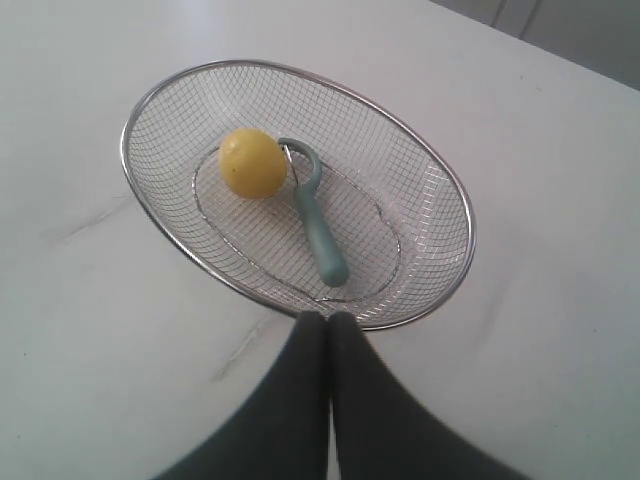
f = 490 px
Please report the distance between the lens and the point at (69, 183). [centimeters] 46.1
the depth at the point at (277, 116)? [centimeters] 51.3
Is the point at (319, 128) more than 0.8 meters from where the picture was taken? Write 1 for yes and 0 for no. 0
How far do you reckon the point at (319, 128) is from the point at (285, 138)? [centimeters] 3.7
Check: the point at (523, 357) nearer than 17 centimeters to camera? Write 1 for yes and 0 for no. 0
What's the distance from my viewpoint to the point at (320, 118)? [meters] 0.504
